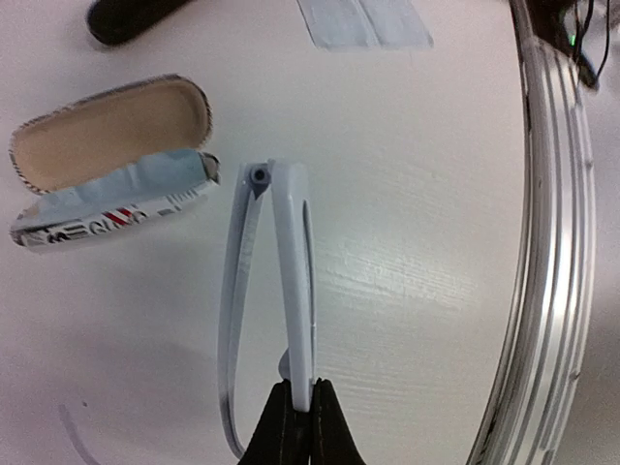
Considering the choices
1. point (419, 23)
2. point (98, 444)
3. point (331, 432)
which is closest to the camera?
point (331, 432)

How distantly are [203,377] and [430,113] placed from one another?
0.29 metres

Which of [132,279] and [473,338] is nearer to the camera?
[132,279]

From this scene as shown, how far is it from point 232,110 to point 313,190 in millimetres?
91

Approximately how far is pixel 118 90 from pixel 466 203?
289 mm

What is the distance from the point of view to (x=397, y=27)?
290mm

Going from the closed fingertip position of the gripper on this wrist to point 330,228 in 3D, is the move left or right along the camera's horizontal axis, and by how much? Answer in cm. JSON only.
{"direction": "right", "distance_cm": 2.2}

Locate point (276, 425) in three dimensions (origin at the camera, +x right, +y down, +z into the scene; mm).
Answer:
(-6, 47, 68)

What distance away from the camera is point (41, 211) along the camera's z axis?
196mm

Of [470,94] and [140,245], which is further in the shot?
[470,94]

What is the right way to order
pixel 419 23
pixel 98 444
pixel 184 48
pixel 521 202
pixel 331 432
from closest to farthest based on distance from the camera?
1. pixel 331 432
2. pixel 98 444
3. pixel 184 48
4. pixel 521 202
5. pixel 419 23

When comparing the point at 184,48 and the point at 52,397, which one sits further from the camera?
the point at 184,48

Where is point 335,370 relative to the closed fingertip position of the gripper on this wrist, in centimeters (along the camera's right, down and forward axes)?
(2.6, 5.2, 13.3)

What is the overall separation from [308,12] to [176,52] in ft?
0.44

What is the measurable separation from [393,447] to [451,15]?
1.477 ft

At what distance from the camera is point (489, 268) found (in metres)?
0.26

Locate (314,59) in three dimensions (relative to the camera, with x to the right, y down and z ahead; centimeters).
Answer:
(1.2, -14.8, 26.7)

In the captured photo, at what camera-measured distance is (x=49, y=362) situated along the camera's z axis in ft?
0.64

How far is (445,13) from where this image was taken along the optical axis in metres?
0.31

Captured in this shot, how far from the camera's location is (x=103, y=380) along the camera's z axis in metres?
0.20

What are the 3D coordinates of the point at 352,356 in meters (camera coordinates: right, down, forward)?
(0.038, 0.096, 0.229)

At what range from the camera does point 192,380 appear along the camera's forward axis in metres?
0.21

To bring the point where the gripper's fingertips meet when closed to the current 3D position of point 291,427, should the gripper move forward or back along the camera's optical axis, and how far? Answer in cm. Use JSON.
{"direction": "back", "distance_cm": 2.4}

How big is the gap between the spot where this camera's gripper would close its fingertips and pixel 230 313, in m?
0.14

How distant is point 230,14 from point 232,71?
2.85 inches

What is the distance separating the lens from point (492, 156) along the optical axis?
0.915ft

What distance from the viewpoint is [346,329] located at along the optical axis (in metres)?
0.23
